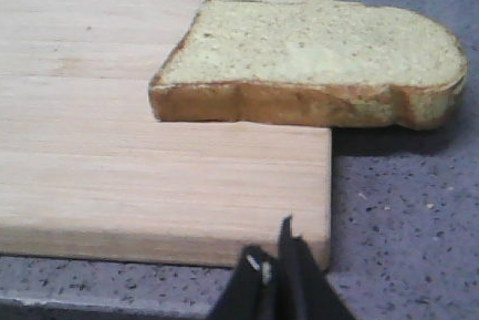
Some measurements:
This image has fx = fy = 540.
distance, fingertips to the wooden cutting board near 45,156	0.15 m.
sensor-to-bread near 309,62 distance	0.26 m.
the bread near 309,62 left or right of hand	Right.
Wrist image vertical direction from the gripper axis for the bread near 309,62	Up.
